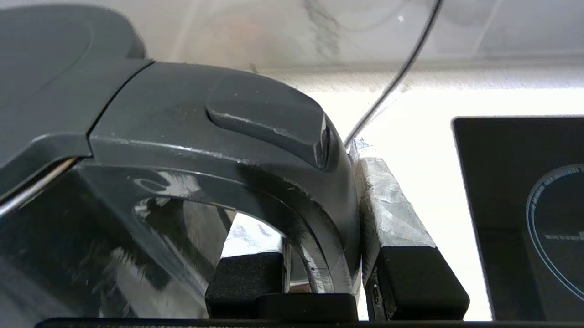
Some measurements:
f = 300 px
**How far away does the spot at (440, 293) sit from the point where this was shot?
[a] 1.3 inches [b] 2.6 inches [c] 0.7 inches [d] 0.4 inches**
[b] 2.6 inches

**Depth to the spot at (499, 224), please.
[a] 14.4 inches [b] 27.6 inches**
[a] 14.4 inches

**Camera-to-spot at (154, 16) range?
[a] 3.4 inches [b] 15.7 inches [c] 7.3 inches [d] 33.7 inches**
[b] 15.7 inches

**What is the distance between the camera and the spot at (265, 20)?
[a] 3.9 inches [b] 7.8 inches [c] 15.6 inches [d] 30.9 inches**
[c] 15.6 inches

